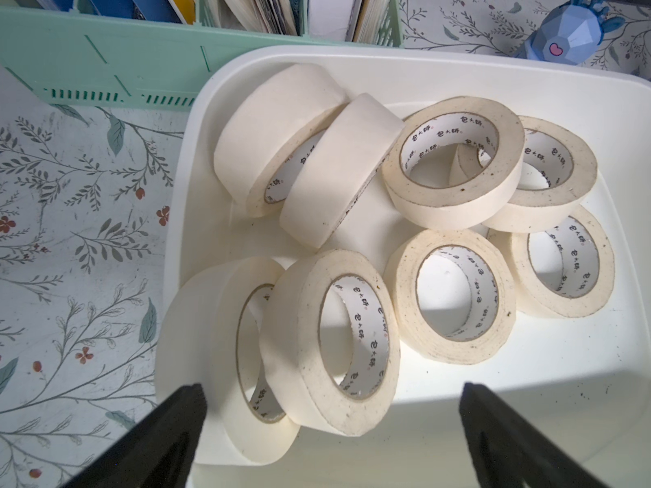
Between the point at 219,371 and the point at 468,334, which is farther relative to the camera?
the point at 468,334

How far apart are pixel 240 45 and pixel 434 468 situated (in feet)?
1.142

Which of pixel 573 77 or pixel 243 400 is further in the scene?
pixel 573 77

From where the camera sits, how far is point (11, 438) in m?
0.208

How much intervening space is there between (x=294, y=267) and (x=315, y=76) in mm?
120

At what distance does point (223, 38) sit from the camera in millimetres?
206

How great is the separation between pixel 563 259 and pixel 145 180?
44.6 cm

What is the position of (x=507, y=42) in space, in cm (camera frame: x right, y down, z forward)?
(24.5, -25.4, 36.4)

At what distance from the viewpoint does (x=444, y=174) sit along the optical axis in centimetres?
30.4

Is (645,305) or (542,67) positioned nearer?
(542,67)

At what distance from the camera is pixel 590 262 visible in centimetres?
28.0

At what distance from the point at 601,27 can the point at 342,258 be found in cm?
32.6

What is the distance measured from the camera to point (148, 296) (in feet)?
0.792

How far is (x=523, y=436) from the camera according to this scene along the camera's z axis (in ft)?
0.223

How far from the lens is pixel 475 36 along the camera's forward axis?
358 mm

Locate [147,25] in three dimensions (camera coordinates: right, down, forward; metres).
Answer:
(-0.126, -0.146, 0.195)

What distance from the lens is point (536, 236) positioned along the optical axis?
306mm
